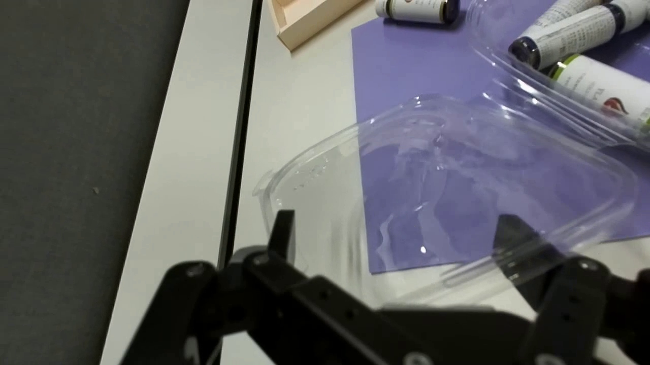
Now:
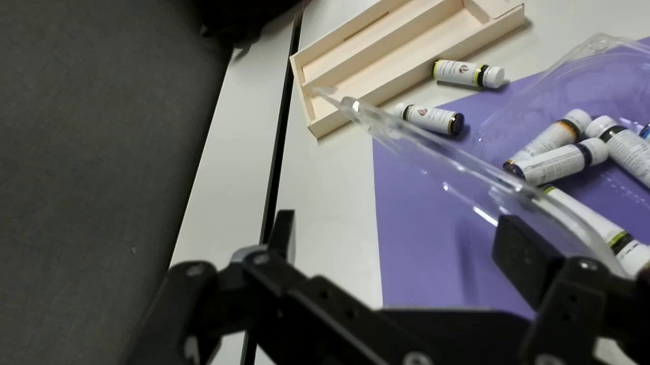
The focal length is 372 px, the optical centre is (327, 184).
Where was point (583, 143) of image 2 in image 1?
[612, 3]
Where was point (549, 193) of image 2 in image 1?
[570, 64]
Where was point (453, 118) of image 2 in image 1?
[445, 0]
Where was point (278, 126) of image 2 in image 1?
[249, 44]
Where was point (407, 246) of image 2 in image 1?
[392, 158]
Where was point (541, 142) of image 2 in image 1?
[557, 11]
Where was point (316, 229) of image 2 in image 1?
[290, 151]
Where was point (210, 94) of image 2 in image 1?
[177, 20]
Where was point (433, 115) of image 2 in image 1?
[423, 0]
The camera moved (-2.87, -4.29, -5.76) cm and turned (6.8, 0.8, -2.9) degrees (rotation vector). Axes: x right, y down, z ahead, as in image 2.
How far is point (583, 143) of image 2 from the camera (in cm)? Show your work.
In image 1: (612, 3)
Lens distortion: small
Without the rotation = (612, 3) rotated by (-6.8, -0.8, 2.9) degrees = (598, 70)
Parallax in y = 70 - 143 = -73 px
Pixels from centre = 70 - 184 = -114 px
Depth = (focal length * move down - pixels from centre * move ahead) / parallax = (372 * (-4.29) - (-114) * (-5.76)) / (-73) = (-1595.88 - 656.64) / (-73) = -2252.52 / (-73) = 30.9 cm
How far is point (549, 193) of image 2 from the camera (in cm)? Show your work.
In image 1: (570, 64)
Lens distortion: small
Without the rotation = (570, 64) rotated by (-6.8, -0.8, 2.9) degrees = (560, 124)
Parallax in y = 124 - 193 = -69 px
Pixels from centre = 124 - 184 = -60 px
Depth = (focal length * move down - pixels from centre * move ahead) / parallax = (372 * (-4.29) - (-60) * (-5.76)) / (-69) = (-1595.88 - 345.6) / (-69) = -1941.48 / (-69) = 28.1 cm
